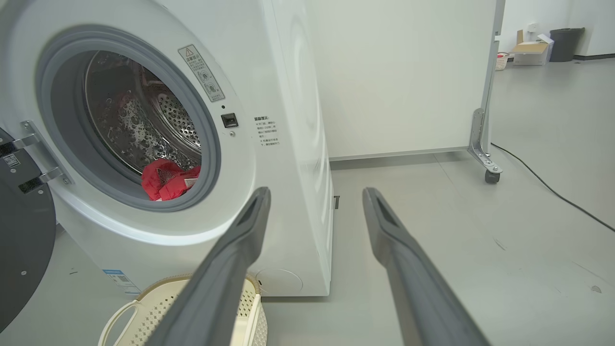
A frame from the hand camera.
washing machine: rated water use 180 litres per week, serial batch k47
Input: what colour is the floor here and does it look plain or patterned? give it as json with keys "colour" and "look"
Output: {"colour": "grey", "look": "plain"}
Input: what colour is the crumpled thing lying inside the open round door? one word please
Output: red
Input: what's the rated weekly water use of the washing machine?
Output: 180 litres
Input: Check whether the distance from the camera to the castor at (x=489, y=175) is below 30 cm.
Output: nope
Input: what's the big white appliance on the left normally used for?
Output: washing clothes
